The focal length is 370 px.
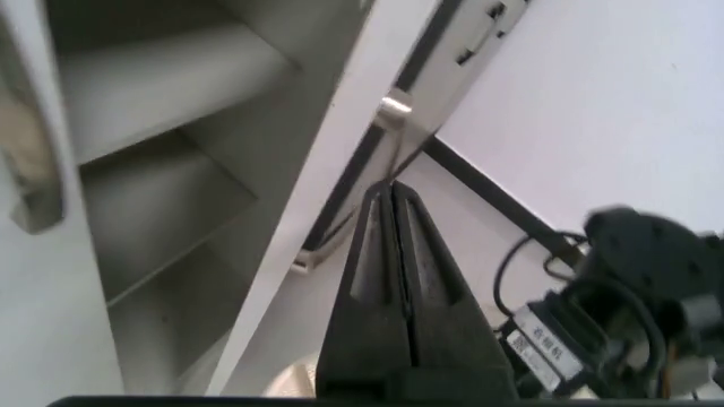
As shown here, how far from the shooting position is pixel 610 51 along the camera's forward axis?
0.811 m

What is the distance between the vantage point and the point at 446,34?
0.477 m
